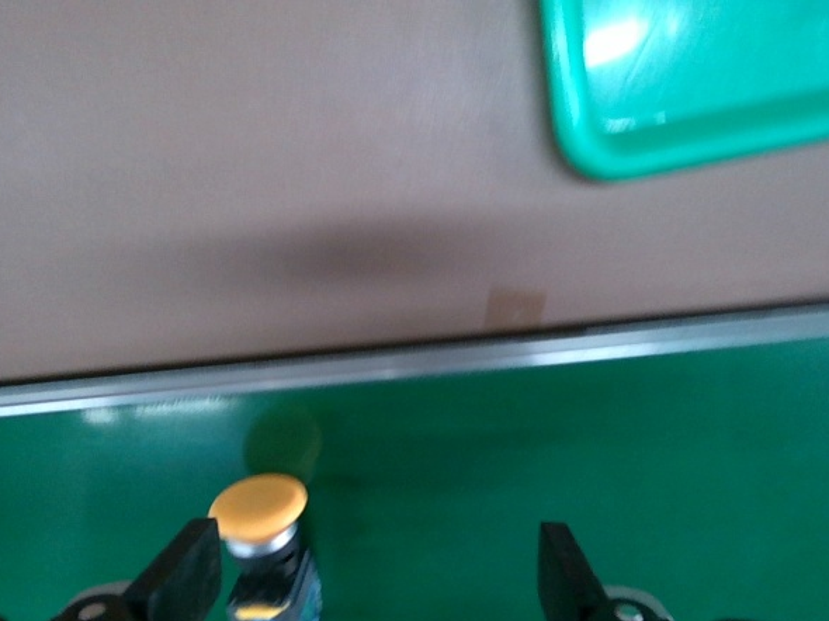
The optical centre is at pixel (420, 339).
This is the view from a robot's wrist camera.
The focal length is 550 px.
With the camera at the origin and axes x forward, y right, z up, what are the coordinates of the orange-yellow button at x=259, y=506 in cm?
[22.1, -6.6, -6.8]
